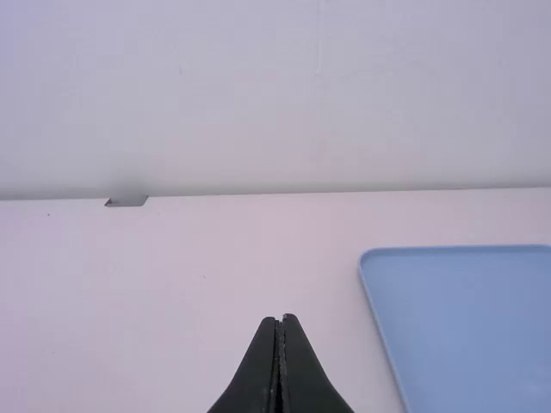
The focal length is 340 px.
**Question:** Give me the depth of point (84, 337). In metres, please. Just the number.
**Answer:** 0.330

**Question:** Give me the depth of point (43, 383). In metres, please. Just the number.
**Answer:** 0.290

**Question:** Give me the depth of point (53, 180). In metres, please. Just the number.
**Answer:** 0.588

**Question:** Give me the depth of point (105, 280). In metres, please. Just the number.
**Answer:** 0.400

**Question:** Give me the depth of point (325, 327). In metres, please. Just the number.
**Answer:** 0.340

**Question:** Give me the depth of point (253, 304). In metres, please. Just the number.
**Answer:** 0.368

